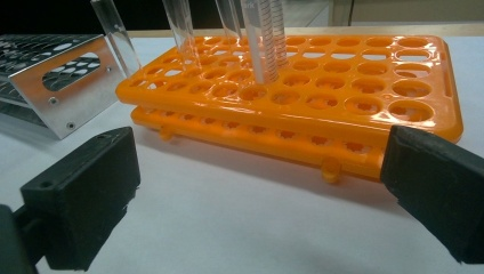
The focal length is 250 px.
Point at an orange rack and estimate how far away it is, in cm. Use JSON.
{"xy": [360, 83], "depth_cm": 15.8}
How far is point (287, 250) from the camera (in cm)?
13.2
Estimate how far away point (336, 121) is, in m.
0.134
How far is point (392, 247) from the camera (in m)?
0.123
